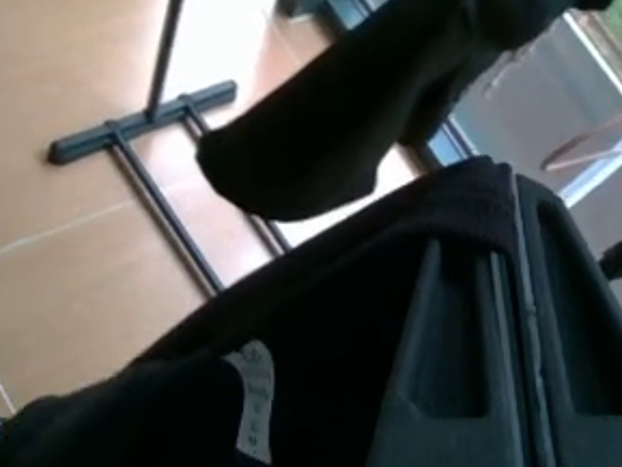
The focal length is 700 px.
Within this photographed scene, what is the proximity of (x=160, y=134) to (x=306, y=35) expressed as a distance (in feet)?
1.474

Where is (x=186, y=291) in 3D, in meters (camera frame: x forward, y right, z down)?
(1.349, -0.220, 0.107)

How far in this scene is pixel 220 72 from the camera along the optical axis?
1.580 m

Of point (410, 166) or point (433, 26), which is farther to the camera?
point (410, 166)

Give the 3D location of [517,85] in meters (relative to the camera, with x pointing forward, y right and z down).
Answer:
(1.392, 0.425, -0.307)

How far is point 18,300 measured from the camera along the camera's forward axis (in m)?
1.275

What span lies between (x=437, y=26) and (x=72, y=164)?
1056 millimetres

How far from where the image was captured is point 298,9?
1665 millimetres

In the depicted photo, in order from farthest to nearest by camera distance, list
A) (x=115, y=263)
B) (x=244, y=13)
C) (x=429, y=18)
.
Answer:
1. (x=244, y=13)
2. (x=115, y=263)
3. (x=429, y=18)

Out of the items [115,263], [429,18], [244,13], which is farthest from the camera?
[244,13]

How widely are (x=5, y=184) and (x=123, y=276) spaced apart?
0.855ft

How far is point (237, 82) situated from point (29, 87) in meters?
0.397

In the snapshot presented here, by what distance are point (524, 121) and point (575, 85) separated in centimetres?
16.5

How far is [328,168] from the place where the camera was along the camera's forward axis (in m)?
0.602

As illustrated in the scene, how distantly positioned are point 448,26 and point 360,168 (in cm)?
16.9

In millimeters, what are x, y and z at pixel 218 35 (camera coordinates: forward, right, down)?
(1619, -196, -440)

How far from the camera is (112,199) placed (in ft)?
4.565

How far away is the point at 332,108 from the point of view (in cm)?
56.1

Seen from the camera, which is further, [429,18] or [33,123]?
[33,123]

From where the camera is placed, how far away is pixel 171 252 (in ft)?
4.511

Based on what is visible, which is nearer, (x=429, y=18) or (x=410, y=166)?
(x=429, y=18)

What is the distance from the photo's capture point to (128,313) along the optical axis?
1310mm

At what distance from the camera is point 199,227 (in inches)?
55.50
